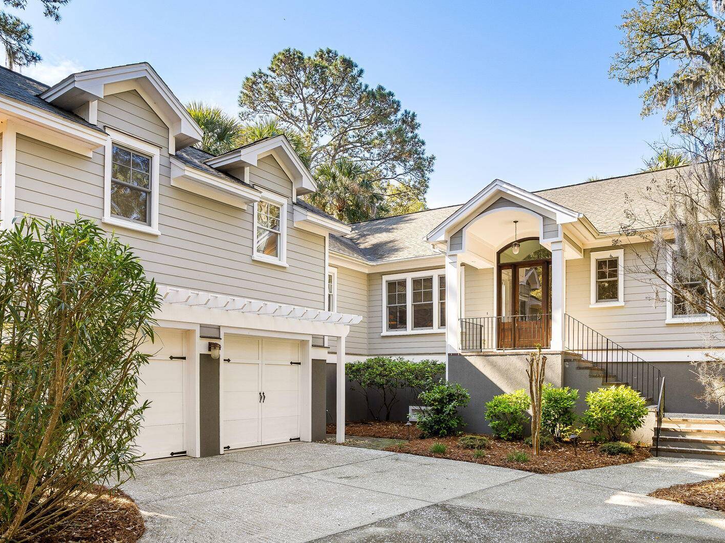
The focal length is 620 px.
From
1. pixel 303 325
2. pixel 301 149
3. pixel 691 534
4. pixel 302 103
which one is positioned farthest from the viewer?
pixel 302 103

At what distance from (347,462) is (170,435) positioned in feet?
9.34

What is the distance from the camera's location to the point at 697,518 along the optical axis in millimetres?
6569

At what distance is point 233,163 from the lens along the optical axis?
11.5 m

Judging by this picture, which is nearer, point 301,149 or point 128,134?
point 128,134

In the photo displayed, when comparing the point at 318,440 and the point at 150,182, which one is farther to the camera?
the point at 318,440

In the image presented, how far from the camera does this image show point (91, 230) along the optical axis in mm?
5007

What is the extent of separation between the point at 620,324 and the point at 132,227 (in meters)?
10.5

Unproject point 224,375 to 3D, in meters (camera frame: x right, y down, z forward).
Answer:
(-2.42, 1.83, 10.95)

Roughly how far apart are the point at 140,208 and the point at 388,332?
29.7 ft

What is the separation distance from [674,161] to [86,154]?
48.3 feet

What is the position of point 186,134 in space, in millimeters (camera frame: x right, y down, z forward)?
(-2990, -2324, 10542)

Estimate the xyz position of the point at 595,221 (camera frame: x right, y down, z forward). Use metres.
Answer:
(5.55, -1.18, 14.88)

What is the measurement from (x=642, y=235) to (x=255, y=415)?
7304 mm

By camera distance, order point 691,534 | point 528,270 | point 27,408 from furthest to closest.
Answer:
1. point 528,270
2. point 691,534
3. point 27,408

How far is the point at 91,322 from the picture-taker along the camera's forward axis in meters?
4.79

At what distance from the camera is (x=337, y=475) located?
29.3 feet

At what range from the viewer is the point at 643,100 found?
49.3 feet

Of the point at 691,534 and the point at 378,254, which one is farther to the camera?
the point at 378,254

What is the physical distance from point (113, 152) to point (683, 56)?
12.8 meters

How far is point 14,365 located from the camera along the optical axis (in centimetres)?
445

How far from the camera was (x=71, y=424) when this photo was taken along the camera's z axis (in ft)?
15.4

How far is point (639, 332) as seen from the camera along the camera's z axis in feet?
45.4
